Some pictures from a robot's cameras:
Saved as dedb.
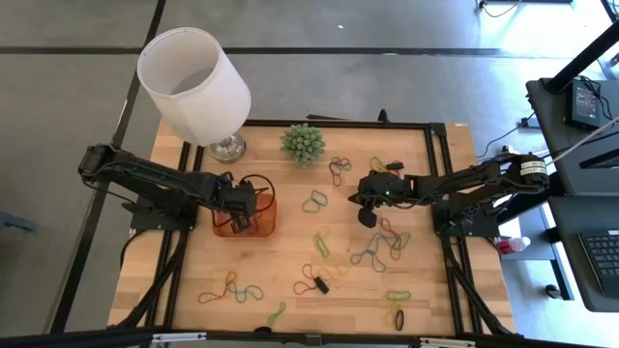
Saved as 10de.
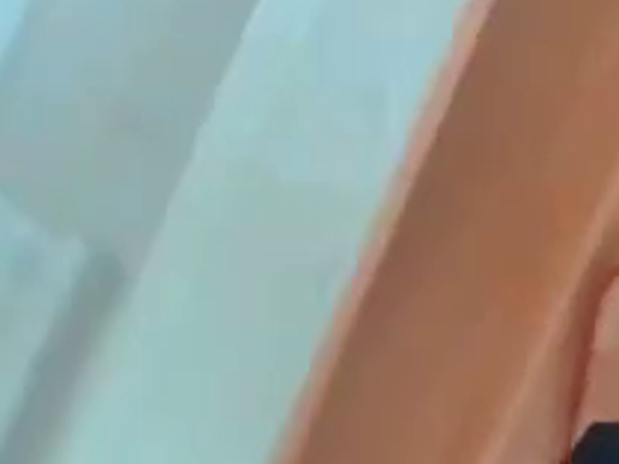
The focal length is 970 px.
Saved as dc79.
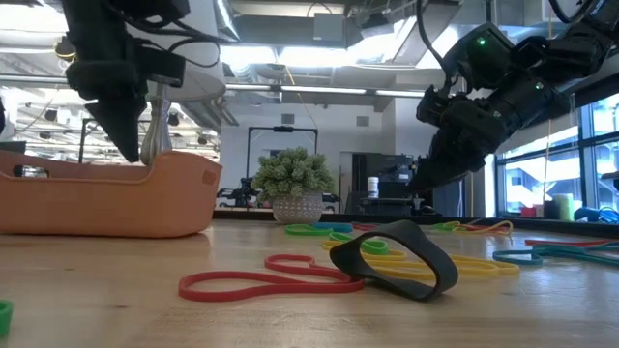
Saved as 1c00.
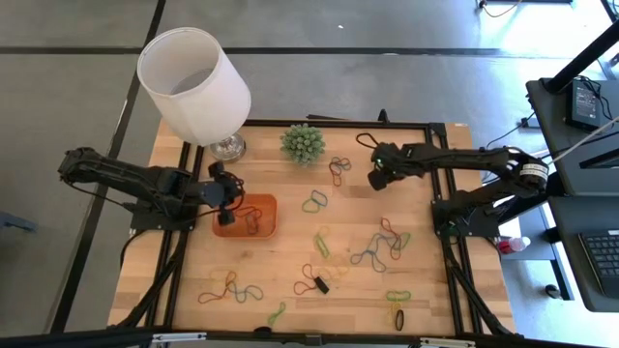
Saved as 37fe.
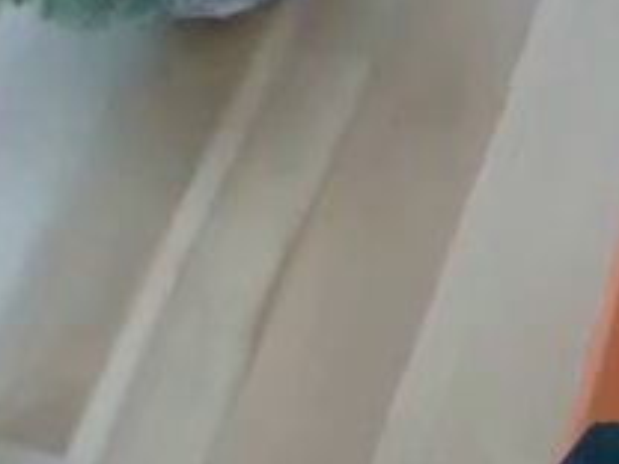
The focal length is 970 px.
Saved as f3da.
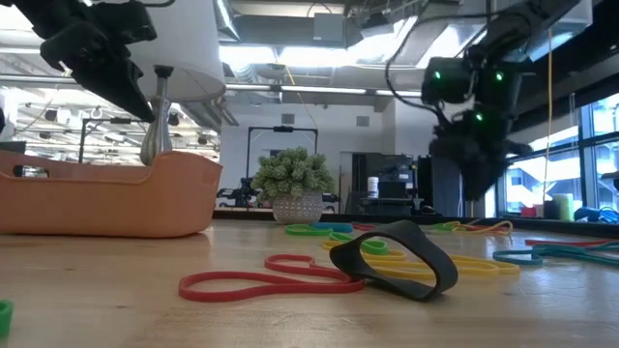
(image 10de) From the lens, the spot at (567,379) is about 181 millimeters away.
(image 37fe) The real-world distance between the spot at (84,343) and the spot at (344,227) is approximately 87 millimeters.
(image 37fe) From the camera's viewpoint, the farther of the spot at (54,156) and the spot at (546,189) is the spot at (54,156).
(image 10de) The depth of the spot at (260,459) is 205 millimeters.
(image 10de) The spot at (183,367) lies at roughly 212 millimeters from the camera.
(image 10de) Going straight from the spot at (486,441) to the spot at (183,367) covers 67 millimeters.
